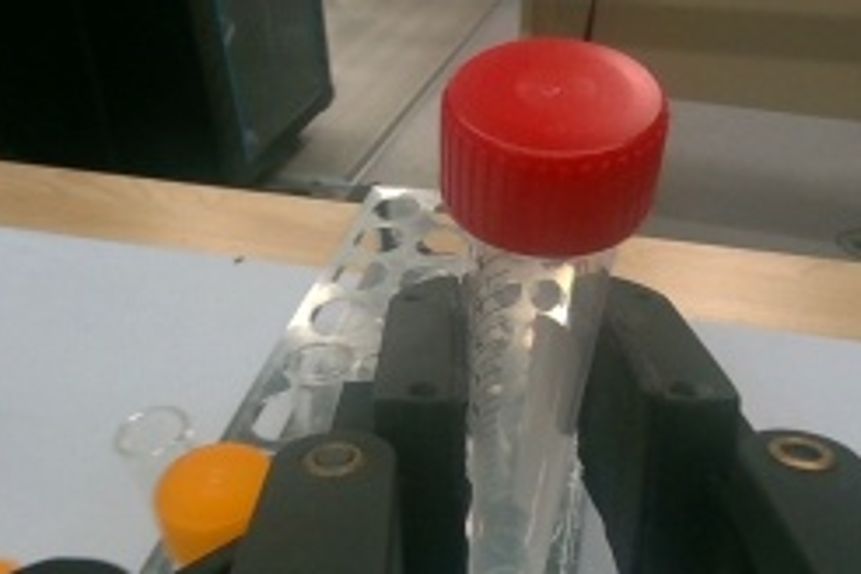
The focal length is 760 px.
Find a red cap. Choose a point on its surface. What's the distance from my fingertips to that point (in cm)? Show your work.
Where the fingertips would meet: pixel (528, 394), depth ≈ 11.2 cm
Red cap: pixel (554, 103), depth ≈ 6.3 cm
Ahead = object depth - fingertip depth = 6.3 - 11.2 = -4.9 cm
Right of the fingertips ≈ -0.2 cm
Down from the fingertips ≈ -2.7 cm
Straight-line distance = √(ahead² + right² + down²) = √((-4.9)² + (-0.2)² + (-2.7)²) = 5.6 cm
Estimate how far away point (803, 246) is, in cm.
166.1
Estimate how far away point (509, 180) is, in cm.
6.1
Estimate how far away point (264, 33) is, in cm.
165.1
